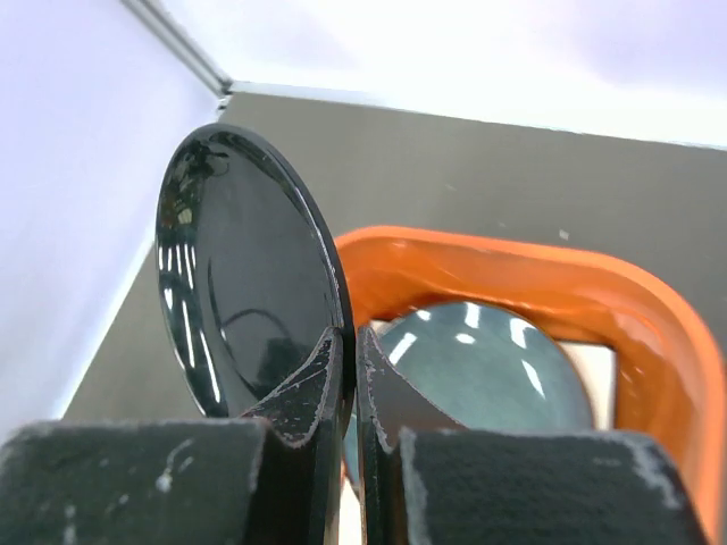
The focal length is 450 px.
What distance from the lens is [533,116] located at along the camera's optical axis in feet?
1.642

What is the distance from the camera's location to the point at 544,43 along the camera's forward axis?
42.3 cm

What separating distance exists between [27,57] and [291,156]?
0.341 m

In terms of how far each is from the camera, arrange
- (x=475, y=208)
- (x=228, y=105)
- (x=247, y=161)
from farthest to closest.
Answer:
(x=228, y=105) → (x=475, y=208) → (x=247, y=161)

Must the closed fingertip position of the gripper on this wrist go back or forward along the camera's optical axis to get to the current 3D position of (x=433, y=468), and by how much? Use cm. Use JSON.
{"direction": "back", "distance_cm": 11.7}

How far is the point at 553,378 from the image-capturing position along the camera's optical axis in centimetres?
34.8

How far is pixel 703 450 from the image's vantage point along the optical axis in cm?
21.8

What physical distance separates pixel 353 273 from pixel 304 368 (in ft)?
0.868

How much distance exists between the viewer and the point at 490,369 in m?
0.370

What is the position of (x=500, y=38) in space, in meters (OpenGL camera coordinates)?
(0.137, 0.238, -0.440)

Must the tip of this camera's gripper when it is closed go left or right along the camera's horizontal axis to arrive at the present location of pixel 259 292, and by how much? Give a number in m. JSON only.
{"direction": "left", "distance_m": 0.041}

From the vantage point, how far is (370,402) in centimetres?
8.6

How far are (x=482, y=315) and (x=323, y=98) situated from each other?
1.399 feet

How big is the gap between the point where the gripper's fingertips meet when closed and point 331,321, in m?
0.014

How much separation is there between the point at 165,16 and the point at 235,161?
0.628 m

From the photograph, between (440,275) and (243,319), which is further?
(440,275)

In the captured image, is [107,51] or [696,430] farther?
[107,51]

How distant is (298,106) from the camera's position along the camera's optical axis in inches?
26.09

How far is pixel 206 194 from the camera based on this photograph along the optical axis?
20.3 centimetres

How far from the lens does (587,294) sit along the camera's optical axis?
0.996 feet

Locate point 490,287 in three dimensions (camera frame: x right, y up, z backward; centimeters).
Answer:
(10.4, -0.9, -36.4)

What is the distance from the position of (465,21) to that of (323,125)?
0.819 feet

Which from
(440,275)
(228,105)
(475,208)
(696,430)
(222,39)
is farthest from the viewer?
(228,105)

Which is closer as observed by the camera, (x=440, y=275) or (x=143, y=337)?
(x=440, y=275)

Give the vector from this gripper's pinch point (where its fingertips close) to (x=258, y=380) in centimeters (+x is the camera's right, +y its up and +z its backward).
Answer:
(-4.4, -2.8, -5.5)

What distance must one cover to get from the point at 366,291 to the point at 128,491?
0.367 m

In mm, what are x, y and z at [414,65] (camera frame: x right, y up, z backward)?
(61, 255, -535)
